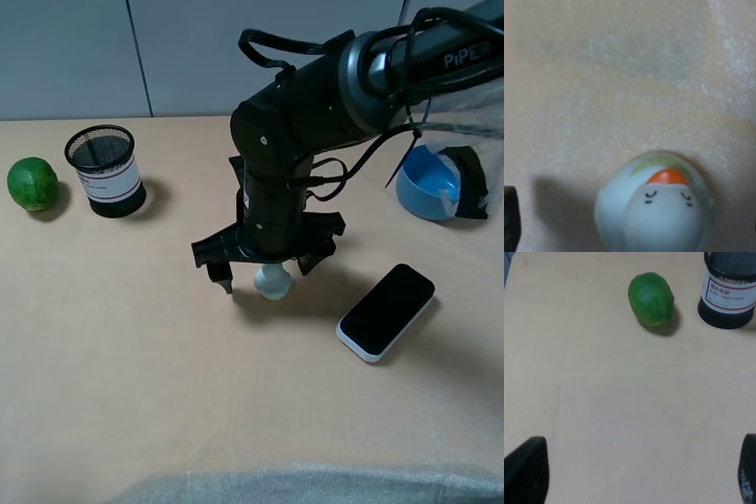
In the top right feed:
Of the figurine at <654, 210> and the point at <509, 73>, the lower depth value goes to the figurine at <654, 210>.
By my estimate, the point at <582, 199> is 135 millimetres from the camera.
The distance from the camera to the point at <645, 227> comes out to 95 millimetres.
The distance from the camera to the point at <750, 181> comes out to 133 millimetres.
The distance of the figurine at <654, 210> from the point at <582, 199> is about 49 millimetres.
